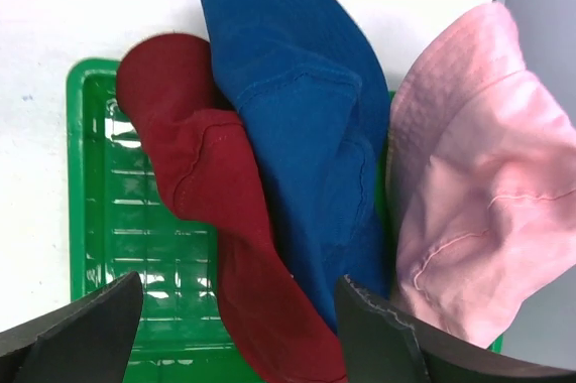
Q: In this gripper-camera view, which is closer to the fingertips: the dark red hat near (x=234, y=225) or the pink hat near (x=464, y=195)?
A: the dark red hat
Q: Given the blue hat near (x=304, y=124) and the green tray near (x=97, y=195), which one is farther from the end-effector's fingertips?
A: the green tray
